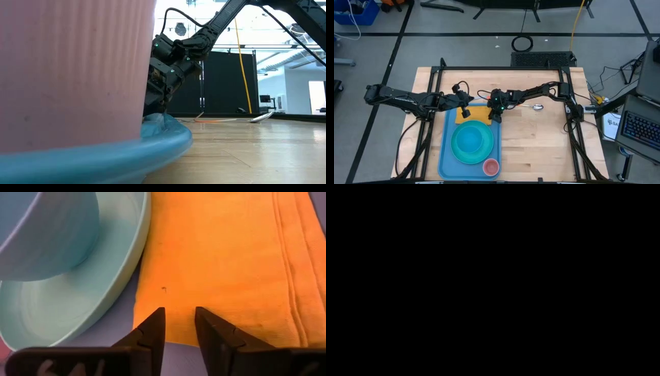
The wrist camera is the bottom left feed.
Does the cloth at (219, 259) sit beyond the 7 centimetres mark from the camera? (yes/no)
Yes.
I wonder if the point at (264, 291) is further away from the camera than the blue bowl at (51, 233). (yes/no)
No.
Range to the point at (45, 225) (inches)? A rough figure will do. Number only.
5
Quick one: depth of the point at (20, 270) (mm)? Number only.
135
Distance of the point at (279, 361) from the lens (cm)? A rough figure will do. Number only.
4
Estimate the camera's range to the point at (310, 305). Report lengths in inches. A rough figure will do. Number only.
3
